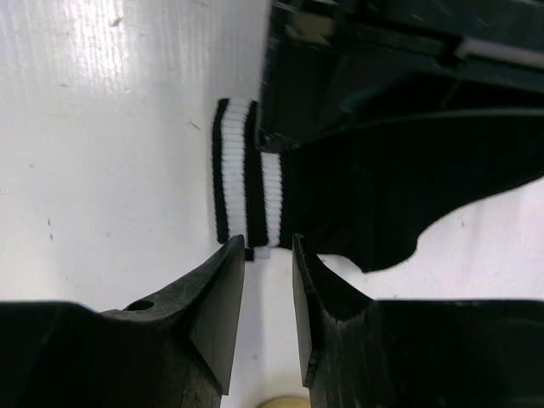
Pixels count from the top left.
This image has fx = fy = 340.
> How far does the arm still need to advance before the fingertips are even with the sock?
About 47 mm, forward only.
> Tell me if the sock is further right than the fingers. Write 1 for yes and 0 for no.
1
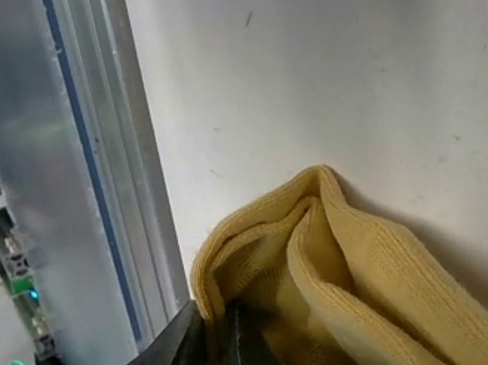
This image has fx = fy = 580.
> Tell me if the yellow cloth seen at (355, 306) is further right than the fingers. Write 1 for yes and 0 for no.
1
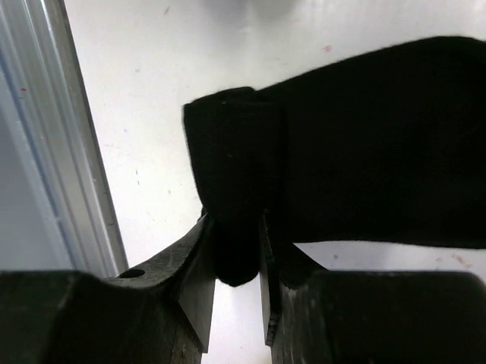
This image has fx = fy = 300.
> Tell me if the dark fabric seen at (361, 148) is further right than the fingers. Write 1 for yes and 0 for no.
1
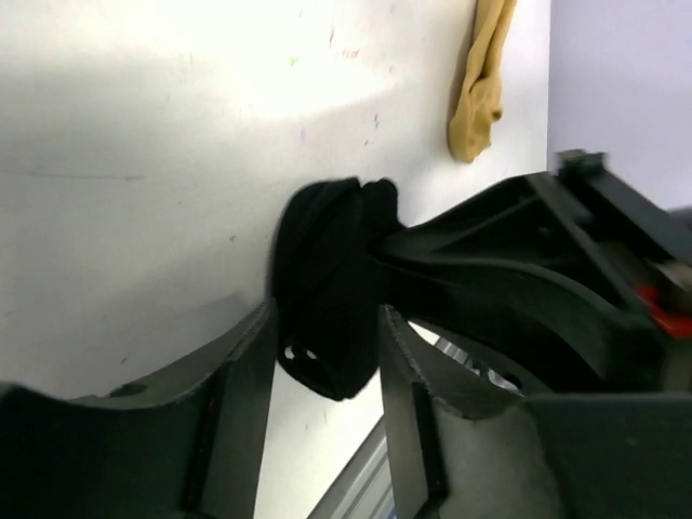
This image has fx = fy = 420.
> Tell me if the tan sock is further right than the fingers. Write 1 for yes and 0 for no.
1
